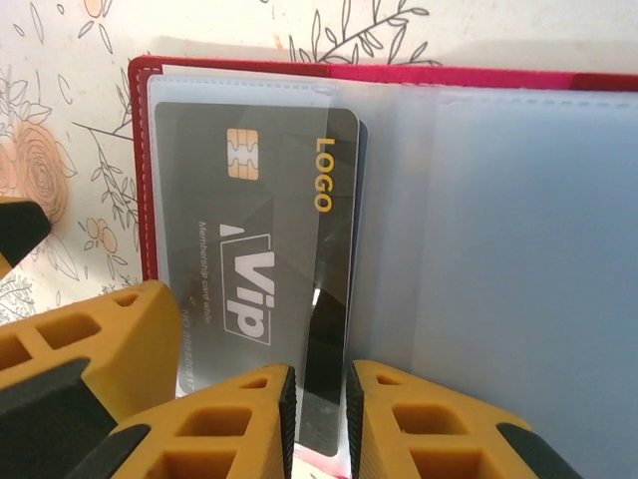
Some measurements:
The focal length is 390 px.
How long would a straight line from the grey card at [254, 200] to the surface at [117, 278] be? ~8.7 cm
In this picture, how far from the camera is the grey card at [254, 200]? ~9.0 cm
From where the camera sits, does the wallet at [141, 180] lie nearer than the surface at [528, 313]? no
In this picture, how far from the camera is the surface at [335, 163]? ~7.9 cm
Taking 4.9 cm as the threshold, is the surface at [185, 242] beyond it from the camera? yes
